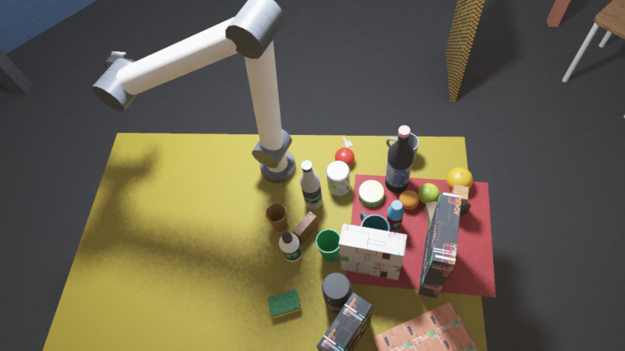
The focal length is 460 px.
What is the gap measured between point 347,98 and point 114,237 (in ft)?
5.462

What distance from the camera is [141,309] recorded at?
4.486ft

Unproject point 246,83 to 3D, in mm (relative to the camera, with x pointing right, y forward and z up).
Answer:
(-417, 2880, 580)

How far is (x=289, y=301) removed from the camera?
130.7 centimetres

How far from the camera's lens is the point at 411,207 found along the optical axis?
1.411 metres

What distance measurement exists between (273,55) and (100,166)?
1.995 metres

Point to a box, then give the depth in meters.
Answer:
(372,251), 1.181 meters

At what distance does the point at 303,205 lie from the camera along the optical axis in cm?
149.1

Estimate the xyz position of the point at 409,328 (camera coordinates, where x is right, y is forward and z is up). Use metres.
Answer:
(0.267, 1.260, -0.423)

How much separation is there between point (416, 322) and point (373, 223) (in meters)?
0.307

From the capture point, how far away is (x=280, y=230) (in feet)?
4.713

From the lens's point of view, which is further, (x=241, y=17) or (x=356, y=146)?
(x=356, y=146)

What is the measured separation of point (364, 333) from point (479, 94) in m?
1.874

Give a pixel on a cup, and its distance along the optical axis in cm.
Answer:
(276, 215), 144.9 cm

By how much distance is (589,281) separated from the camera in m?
2.098

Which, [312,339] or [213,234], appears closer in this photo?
[312,339]

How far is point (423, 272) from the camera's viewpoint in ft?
4.174

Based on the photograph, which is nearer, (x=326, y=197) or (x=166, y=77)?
(x=166, y=77)

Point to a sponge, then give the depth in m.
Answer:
(284, 303), 1.304 m

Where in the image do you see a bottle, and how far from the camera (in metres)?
(310, 186), 1.354 metres

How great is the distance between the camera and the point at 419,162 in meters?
1.530
